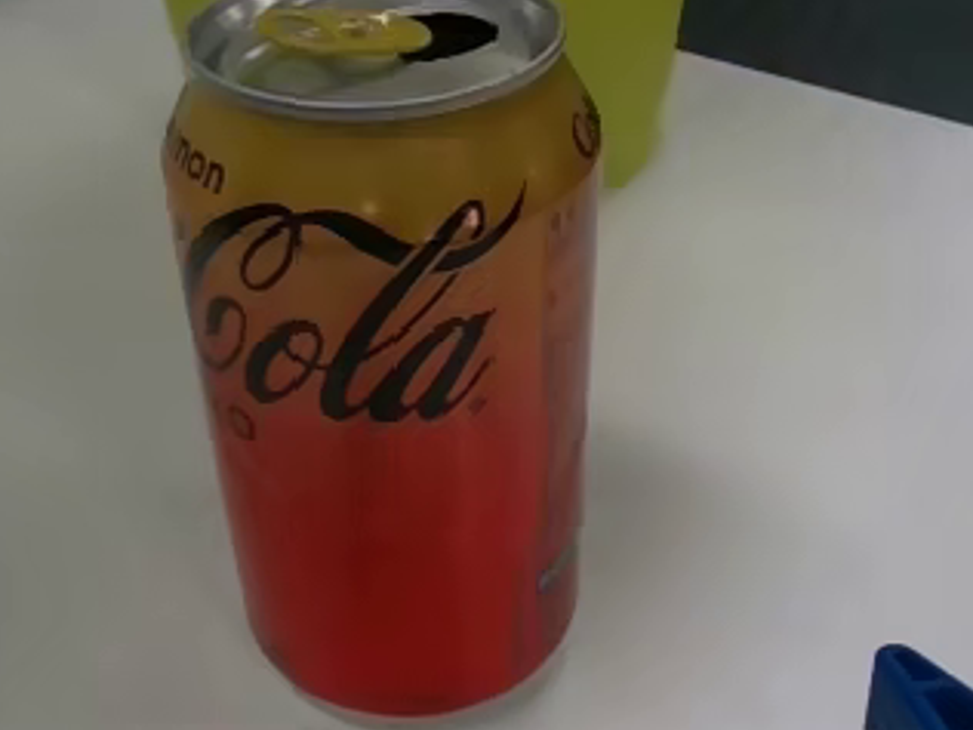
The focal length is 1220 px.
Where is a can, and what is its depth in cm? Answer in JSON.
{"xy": [383, 238], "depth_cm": 16.1}
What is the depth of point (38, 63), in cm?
48.1
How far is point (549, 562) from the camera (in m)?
0.21
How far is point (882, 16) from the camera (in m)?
2.29
